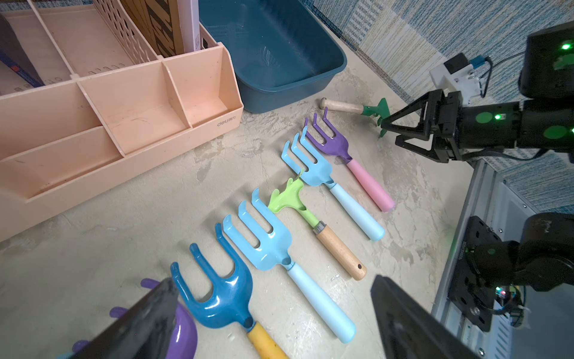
| the storage box at x=130, y=106 ahead of fingertips along the gripper's pointing direction (cm) | 18.5 |
| forward reach from the gripper tips to the pale wooden handle at x=327, y=237 (cm) | 15.1 |
| the storage box at x=130, y=106 lateral displacement from the fingertips (cm) | left: 17.5 |
| the pale wooden handle at x=327, y=237 left-right offset from the fingertips (cm) | right: 7.0 |
| vertical end effector jog to the storage box at x=130, y=106 in wrist frame (cm) | up: 4.7 |
